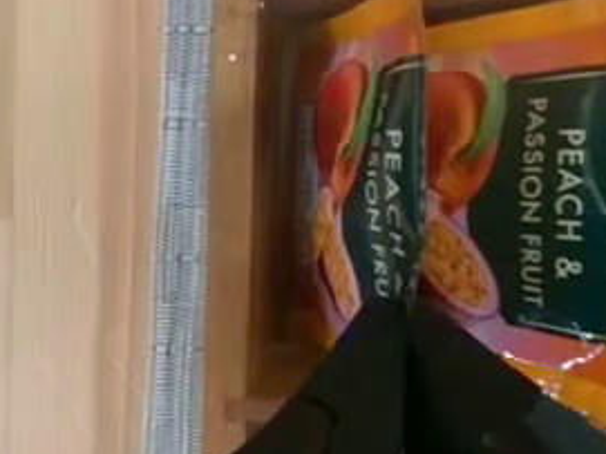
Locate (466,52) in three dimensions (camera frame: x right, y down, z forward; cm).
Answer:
(2.9, -3.0, 12.4)

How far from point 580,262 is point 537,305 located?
0.010m

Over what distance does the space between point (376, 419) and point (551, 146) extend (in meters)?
0.066

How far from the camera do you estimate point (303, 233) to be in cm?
14.9

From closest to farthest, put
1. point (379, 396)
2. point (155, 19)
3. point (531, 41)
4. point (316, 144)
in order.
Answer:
1. point (379, 396)
2. point (531, 41)
3. point (316, 144)
4. point (155, 19)

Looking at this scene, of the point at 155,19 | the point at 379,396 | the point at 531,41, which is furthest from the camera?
the point at 155,19

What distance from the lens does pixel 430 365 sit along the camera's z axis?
8.2 centimetres

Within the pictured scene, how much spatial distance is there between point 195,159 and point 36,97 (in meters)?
0.042

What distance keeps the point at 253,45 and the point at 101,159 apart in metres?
0.068

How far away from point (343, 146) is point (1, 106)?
0.097m

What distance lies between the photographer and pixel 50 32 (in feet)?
0.578

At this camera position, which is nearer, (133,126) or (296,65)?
(296,65)

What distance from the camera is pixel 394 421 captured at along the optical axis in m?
0.068

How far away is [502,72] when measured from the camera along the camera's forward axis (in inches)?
4.73

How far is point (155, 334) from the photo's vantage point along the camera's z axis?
0.591 ft

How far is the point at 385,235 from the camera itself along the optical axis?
11.6cm

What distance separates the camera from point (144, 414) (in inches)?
7.17

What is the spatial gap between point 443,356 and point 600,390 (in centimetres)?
4.5

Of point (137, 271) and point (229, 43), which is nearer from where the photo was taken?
point (229, 43)

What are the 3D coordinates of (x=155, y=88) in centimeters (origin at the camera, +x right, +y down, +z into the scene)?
(-3.5, -3.3, 17.5)

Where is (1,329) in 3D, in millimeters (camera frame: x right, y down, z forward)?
(-76, 26, 183)

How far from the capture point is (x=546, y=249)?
11.7 centimetres

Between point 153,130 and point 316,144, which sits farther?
point 153,130
